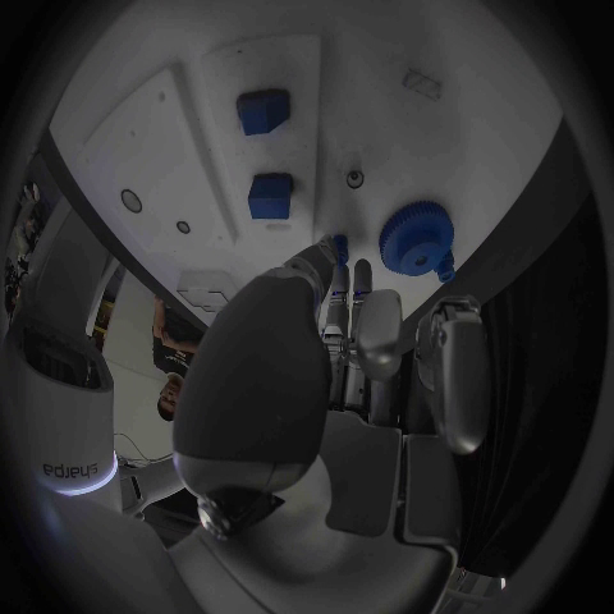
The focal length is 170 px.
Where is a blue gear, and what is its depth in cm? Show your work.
Pixel: (416, 238)
Opposite edges: (416, 202), (416, 275)
Span in the image = 275 - 202 = 73 px
Physical span ≈ 4.6 cm
Distance from the camera = focal length * physical span / span in the image = 170 * 4.6 / 73 = 10.7 cm
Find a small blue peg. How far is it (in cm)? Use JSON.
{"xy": [338, 242], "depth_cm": 12.7}
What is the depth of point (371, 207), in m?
0.106
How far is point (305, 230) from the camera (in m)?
0.122
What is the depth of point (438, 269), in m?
0.120
